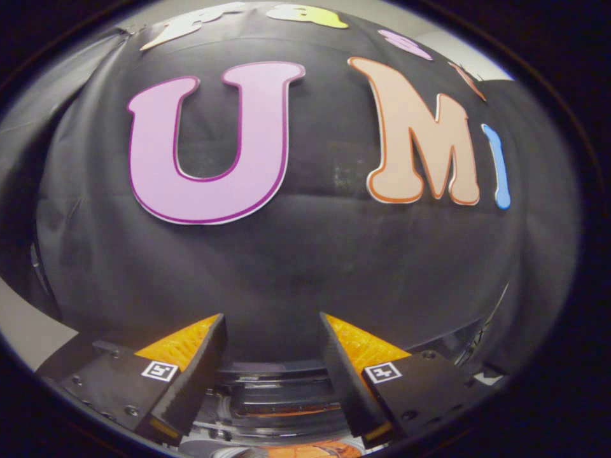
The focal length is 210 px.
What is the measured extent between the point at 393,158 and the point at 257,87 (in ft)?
0.713

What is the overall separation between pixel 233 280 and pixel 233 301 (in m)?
0.045

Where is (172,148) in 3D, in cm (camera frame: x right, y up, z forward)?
(-19.1, 14.1, 24.1)

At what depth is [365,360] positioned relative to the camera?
3.16 inches

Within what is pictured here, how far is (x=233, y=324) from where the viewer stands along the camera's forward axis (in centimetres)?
30.4

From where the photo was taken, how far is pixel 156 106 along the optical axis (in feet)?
0.707

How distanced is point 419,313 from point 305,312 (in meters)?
0.245

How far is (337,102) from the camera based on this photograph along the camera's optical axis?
0.785ft

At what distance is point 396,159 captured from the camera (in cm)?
25.8

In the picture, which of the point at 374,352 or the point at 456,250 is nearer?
the point at 374,352

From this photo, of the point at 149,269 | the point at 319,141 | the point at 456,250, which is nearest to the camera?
the point at 319,141

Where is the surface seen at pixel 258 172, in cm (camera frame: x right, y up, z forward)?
(-5.8, 8.4, 25.1)

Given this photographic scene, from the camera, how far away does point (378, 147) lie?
25.8 centimetres

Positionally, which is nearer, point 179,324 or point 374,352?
point 374,352

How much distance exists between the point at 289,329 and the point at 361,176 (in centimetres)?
29.5

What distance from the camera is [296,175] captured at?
259mm

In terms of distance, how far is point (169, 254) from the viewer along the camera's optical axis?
0.908ft
